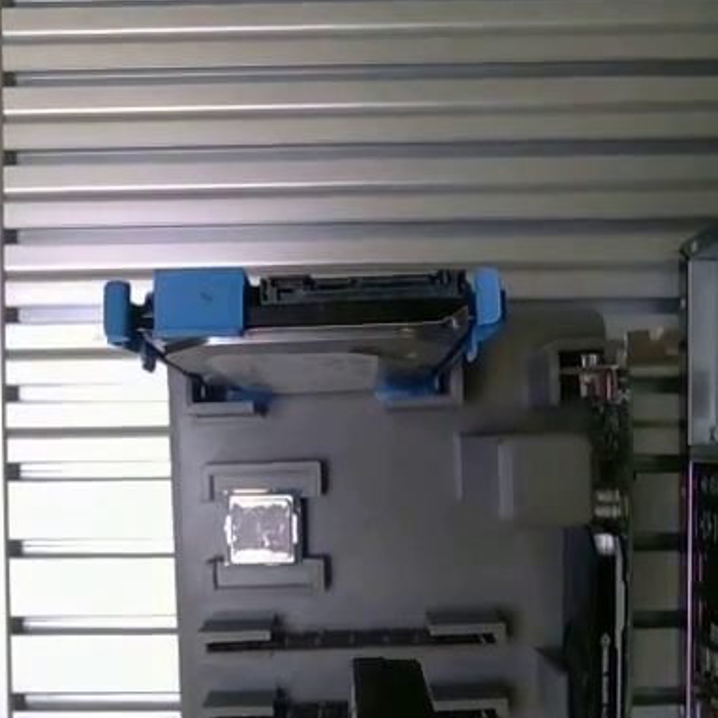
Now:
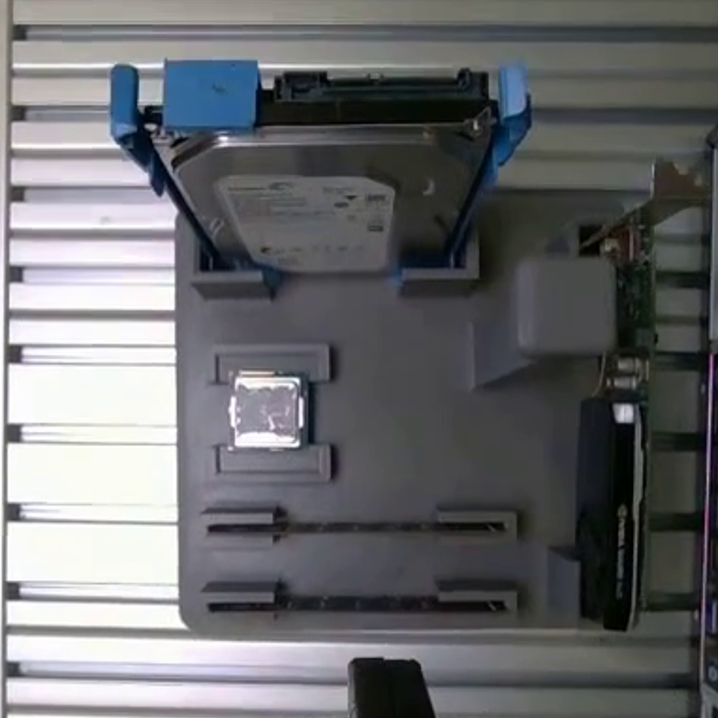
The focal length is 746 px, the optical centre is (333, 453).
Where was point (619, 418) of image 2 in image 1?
[600, 548]
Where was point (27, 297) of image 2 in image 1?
[24, 416]
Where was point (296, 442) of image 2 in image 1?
[290, 558]
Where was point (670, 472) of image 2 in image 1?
[653, 570]
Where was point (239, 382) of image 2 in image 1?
[234, 501]
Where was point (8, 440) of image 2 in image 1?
[10, 556]
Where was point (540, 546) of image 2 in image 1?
[528, 647]
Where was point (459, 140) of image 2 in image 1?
[438, 329]
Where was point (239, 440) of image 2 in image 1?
[235, 557]
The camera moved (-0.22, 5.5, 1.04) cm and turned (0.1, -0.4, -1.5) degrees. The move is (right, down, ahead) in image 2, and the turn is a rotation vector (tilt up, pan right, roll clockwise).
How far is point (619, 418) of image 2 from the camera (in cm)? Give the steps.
Same point in image 1: (600, 548)
Lens distortion: small
With the camera's turn undone = (600, 548) rotated by (-0.1, 0.4, 1.5) degrees = (603, 557)
Disparity in y = 557 − 418 = 139 px
Pixels from centre = 557 − 453 = 104 px
Depth = (focal length × move down − pixels from centre × move ahead) / disparity = (746 × 5.5 − 104 × 1.04) / 139 = (4103 − 108.16) / 139 = 3994.84 / 139 = 28.7 cm
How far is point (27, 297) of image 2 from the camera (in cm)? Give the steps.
Same point in image 1: (24, 416)
Lens distortion: small
With the camera's turn undone = (24, 416) rotated by (-0.1, 0.4, 1.5) degrees = (31, 409)
Disparity in y = 409 − 297 = 112 px
Pixels from centre = 409 − 453 = -44 px
Depth = (focal length × move down − pixels from centre × move ahead) / disparity = (746 × 5.5 − (-44) × 1.04) / 112 = (4103 − (-45.76)) / 112 = 4148.76 / 112 = 37.0 cm
